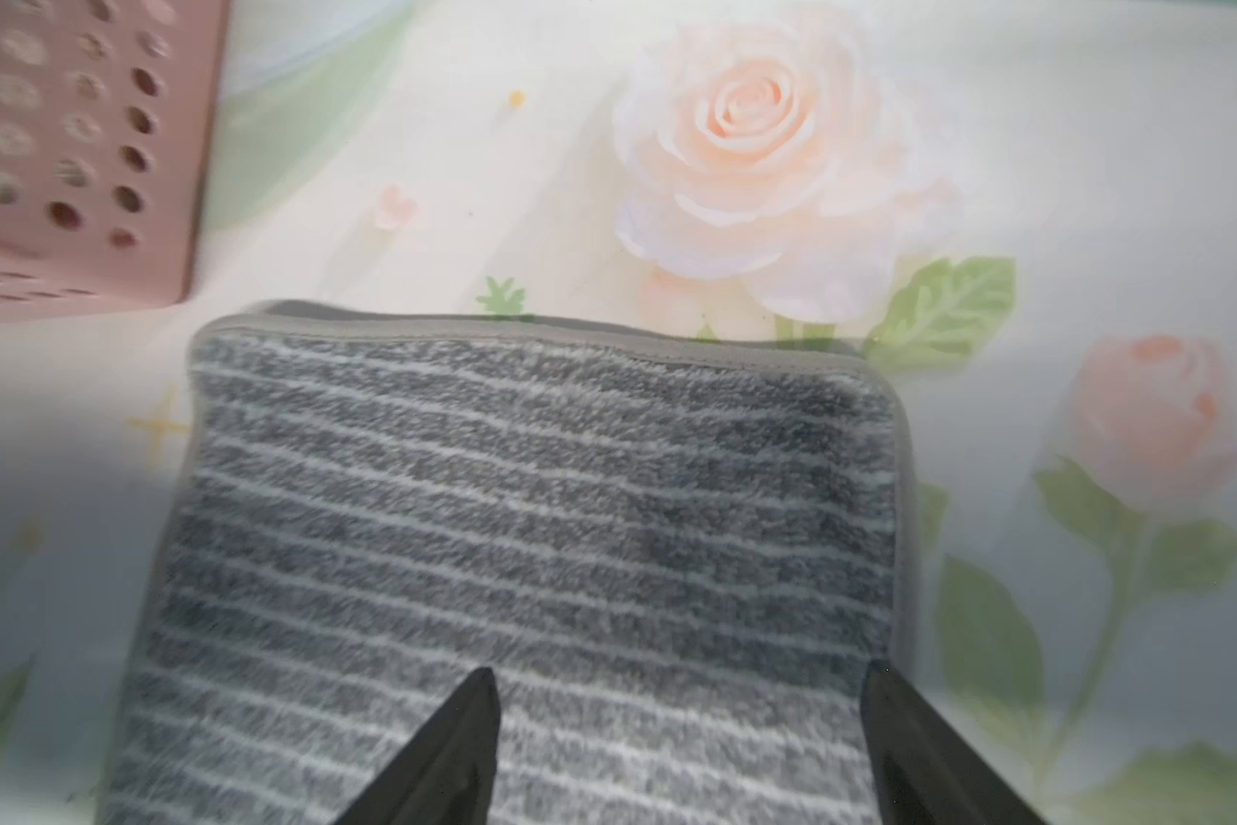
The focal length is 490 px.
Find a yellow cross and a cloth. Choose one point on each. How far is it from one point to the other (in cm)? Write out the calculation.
Yellow cross: pixel (161, 427), depth ~ 18.5 cm
Cloth: pixel (614, 516), depth ~ 15.5 cm
Gap across the image ~ 17.6 cm
Depth gap = 18.5 - 15.5 = 3.0 cm
Total distance = sqrt(gap across the image**2 + depth gap**2) = sqrt(17.6**2 + 3.0**2) = 17.9 cm
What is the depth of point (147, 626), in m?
0.17
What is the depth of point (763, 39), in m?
0.17
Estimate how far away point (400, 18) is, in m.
0.20
